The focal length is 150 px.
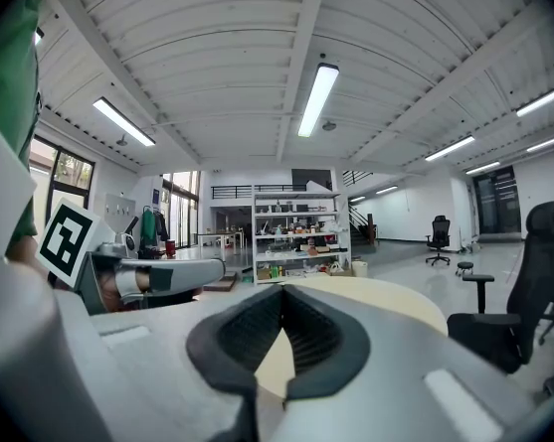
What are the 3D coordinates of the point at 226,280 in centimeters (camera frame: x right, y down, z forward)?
(-106.0, 125.3, 297.5)

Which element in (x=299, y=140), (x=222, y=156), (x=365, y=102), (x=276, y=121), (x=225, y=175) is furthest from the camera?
(x=225, y=175)

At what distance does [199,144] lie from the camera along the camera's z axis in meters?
2.683

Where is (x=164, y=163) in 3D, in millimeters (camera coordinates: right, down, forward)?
(-2909, -1434, 3192)

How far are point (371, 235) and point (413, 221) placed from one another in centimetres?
164.9

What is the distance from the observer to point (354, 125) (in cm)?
219.0

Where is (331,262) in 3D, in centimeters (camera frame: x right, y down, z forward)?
(117.0, 91.3, 307.4)

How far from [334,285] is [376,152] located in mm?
3623

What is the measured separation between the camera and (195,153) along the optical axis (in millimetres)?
2968

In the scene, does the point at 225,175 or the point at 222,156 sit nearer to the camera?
the point at 222,156

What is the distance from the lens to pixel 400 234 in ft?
15.227

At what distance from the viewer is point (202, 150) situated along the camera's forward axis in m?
2.947

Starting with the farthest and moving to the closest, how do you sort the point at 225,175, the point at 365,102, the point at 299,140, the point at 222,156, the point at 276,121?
the point at 225,175 > the point at 222,156 > the point at 299,140 > the point at 276,121 > the point at 365,102

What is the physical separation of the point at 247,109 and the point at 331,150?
218.1 cm

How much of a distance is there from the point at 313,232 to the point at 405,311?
241.6cm

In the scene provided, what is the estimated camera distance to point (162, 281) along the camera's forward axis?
0.108 m

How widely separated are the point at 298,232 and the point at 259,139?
6.684 feet

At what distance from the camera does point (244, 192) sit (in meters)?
5.677

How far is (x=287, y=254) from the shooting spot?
2899 millimetres

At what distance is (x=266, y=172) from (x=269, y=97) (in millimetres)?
4157

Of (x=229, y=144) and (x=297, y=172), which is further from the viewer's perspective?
(x=297, y=172)

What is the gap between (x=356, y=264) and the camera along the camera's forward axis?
260.3cm

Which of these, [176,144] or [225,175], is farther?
[225,175]
